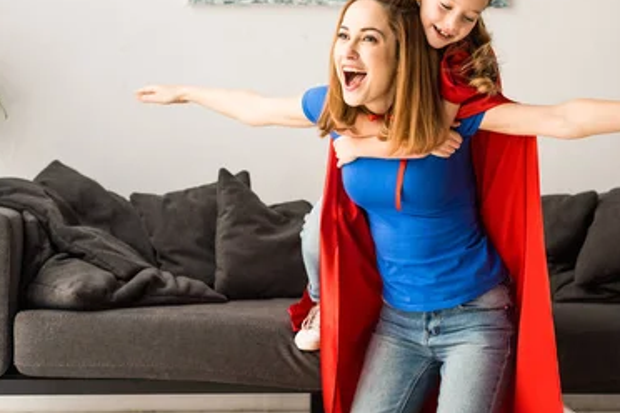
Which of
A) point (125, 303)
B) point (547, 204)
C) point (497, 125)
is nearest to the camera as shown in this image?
point (497, 125)

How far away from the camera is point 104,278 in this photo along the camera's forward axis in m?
3.27

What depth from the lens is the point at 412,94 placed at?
2.76m

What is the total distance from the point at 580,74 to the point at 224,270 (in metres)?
1.56

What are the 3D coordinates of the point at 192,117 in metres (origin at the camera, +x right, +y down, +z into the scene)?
(-0.42, -0.32, 4.33)

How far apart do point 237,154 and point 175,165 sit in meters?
0.23

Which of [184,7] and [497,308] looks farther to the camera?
[184,7]

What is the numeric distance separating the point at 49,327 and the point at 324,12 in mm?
1704

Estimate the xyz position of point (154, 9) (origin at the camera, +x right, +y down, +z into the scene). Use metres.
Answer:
(-0.56, -0.71, 4.32)

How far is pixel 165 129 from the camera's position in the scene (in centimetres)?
432

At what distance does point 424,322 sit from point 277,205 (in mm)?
1196

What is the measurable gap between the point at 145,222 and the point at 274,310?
2.60 feet

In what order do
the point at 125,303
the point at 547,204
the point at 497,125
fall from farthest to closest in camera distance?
the point at 547,204
the point at 125,303
the point at 497,125

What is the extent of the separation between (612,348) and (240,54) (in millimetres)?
1791

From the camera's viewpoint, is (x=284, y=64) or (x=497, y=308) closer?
(x=497, y=308)

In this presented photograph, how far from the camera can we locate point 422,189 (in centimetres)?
283

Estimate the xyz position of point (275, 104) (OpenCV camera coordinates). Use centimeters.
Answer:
(-8, -25, 296)

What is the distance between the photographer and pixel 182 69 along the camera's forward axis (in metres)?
4.33

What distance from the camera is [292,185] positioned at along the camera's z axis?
4.34 metres

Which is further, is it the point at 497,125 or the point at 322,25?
the point at 322,25

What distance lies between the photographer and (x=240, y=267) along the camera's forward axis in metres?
3.73

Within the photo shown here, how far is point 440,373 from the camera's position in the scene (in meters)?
2.99

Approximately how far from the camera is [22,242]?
3.36 meters
